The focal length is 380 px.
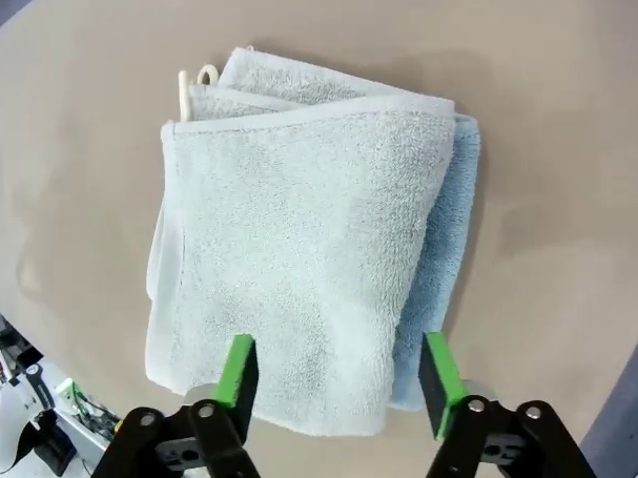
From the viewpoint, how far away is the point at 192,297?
248 millimetres

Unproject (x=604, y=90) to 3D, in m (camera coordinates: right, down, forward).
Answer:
(0.141, -0.075, 0.141)

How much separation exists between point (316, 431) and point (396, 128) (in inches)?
7.20

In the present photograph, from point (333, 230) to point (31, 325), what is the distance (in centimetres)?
69.8

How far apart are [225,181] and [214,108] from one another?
49 mm

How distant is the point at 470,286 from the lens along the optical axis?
0.206m

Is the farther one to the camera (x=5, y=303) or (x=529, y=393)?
(x=5, y=303)

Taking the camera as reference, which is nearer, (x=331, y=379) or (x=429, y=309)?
(x=429, y=309)

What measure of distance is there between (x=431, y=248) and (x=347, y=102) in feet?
0.271

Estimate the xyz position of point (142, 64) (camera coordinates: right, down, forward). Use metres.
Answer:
(-0.138, -0.137, 0.255)

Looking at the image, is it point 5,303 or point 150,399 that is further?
point 5,303

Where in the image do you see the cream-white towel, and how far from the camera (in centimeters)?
[294, 233], 20.4 centimeters

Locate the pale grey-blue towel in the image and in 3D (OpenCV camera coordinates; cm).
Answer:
[453, 223], at (6.6, -0.8, 17.9)

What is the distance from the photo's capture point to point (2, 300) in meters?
0.646

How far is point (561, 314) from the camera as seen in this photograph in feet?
0.610

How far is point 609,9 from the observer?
0.124 meters

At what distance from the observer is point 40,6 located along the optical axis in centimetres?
29.8

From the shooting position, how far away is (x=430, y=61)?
0.577 ft

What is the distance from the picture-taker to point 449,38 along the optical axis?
6.61 inches
